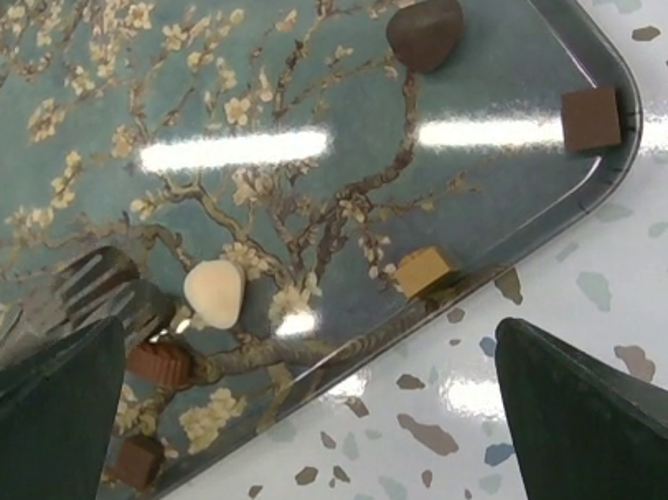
Which should a helper touch first if told to work through the objects from left to right in this photo, the brown square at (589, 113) or the dark heart? the dark heart
Suppose the planner flips the frame vertically. Which side, right or left, holds the brown square? right
If the tray at (193, 96) must leave the photo by the nearest side, which way does it travel, left or right? left
Treating the picture as a map oriented with north at the top, which is further south: the brown square or the dark heart? the brown square
To place a caption next to the dark heart inside the gap between the dark heart and the gripper, should it sit to the right or left of the dark heart? left
Pulling a blind down over this picture from the top, which disappears first: the brown square or the dark heart? the dark heart
